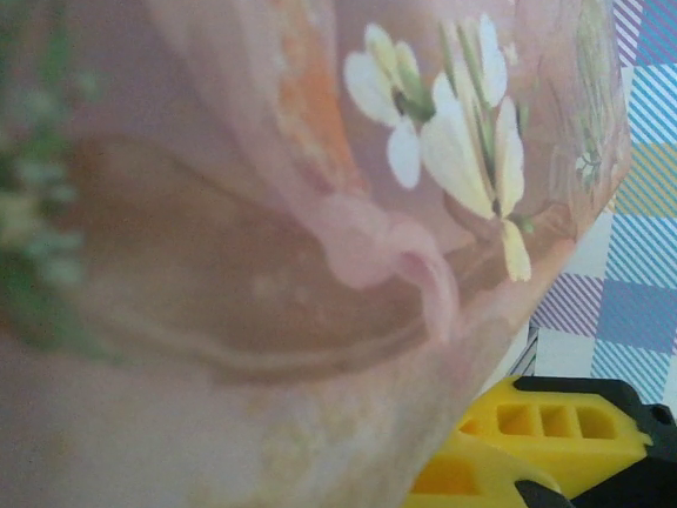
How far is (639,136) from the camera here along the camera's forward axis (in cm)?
54.6

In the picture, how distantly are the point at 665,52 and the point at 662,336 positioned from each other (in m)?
0.344

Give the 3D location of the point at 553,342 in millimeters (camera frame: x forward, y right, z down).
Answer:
(663, 312, 129)

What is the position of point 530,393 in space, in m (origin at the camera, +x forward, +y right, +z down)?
(0.139, 0.059, 0.043)

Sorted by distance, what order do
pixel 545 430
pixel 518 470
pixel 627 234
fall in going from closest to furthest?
pixel 518 470 → pixel 545 430 → pixel 627 234

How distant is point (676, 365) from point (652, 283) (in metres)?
0.110

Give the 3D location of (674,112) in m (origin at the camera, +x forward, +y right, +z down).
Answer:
(0.522, 0.386, -0.163)

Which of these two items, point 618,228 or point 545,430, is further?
point 618,228

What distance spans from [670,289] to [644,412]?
0.525 metres

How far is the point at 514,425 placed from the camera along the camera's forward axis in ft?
0.434

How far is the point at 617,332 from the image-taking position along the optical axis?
609 millimetres

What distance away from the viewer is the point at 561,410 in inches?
5.36

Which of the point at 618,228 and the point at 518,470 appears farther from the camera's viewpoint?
the point at 618,228

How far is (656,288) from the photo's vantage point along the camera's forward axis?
57.2 centimetres

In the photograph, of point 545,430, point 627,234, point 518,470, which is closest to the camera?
point 518,470

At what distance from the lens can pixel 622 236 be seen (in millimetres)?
581

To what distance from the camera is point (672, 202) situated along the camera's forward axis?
1.777ft

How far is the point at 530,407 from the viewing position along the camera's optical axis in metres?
0.134

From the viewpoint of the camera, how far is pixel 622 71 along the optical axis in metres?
0.542

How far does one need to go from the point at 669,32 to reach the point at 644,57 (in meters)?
0.031

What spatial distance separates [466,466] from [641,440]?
0.100 meters
